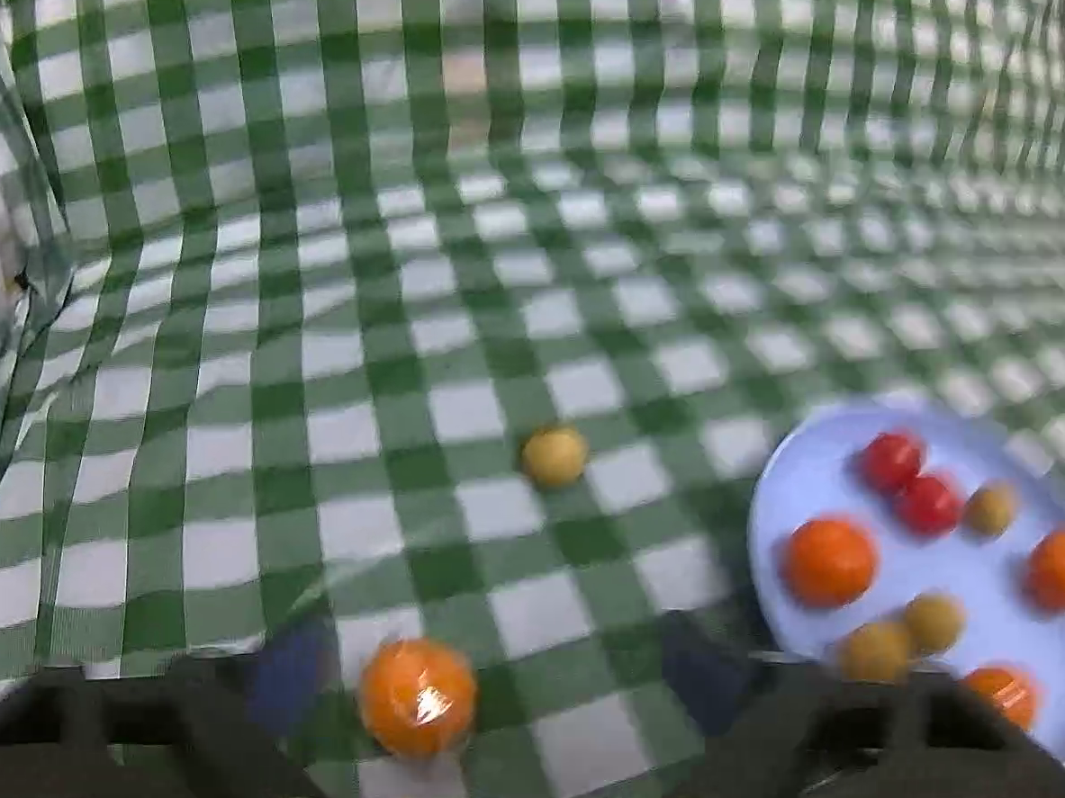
### Is the small yellowish fruit located at 554,454 broader than 18 mm? Reply YES or NO.
YES

### Is the orange located at 418,695 wider than what fits between fingers that open to 90 mm? Reply YES or NO.
NO

### With the orange located at 418,695 as the destination, does the small yellowish fruit located at 554,454 travel closer to the camera or farther from the camera?
closer

### does moving the orange located at 418,695 to the green-and-white checked cloth located at 518,291 mean bringing it closer to the camera or farther from the camera?
farther

### Which side of the image would the green-and-white checked cloth located at 518,291 move toward on its way to the pale blue plate located at 805,471, the left or the right?
right

### To get to the green-and-white checked cloth located at 518,291, does the small yellowish fruit located at 554,454 need to travel up or down in the frame?
up

### Relative to the pale blue plate located at 805,471, is the small yellowish fruit located at 554,454 on the left or the right in the image?
left

### In this wrist-camera shot, is the pale blue plate located at 805,471 to the right or the left of the orange located at 418,695?
right

